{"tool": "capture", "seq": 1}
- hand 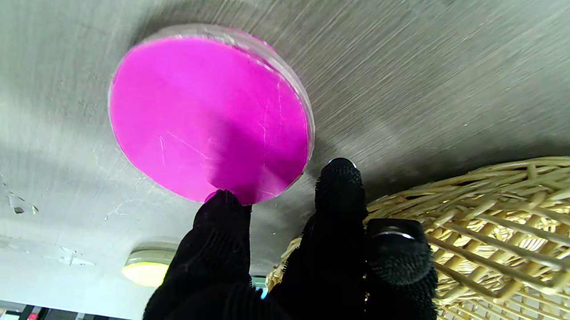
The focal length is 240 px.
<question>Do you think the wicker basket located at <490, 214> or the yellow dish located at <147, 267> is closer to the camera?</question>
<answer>the wicker basket</answer>
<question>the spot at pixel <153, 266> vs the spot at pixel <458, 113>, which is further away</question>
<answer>the spot at pixel <153, 266></answer>
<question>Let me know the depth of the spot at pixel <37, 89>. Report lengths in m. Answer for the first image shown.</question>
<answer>about 0.116 metres</answer>
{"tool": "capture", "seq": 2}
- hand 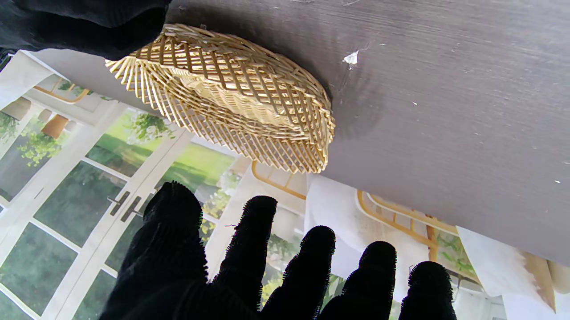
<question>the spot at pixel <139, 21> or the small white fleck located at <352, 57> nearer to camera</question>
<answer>the spot at pixel <139, 21></answer>
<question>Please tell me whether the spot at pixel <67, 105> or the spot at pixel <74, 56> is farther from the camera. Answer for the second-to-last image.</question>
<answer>the spot at pixel <67, 105></answer>
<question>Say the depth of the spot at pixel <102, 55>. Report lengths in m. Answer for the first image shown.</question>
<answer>about 0.102 metres</answer>
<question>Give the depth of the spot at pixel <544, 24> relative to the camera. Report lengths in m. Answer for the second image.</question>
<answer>about 0.137 metres</answer>
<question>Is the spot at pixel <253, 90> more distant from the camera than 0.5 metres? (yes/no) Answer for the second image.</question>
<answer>no</answer>
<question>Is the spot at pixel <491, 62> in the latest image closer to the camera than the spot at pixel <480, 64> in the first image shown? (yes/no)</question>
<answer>no</answer>
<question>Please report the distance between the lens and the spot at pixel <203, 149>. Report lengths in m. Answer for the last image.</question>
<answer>about 0.690 metres</answer>
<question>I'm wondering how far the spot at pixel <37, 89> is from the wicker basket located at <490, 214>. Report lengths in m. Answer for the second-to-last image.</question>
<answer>about 0.230 metres</answer>
